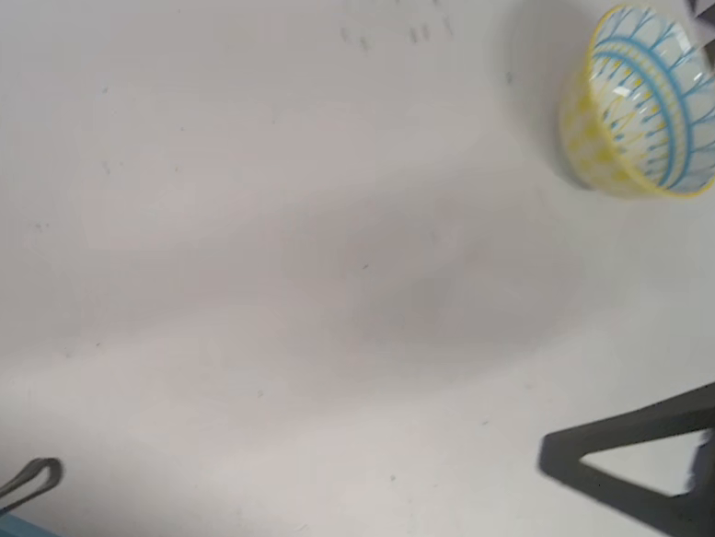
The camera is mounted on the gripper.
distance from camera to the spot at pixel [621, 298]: 50 cm
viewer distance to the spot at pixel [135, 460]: 28 cm
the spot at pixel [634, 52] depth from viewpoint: 52 cm
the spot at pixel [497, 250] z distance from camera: 45 cm
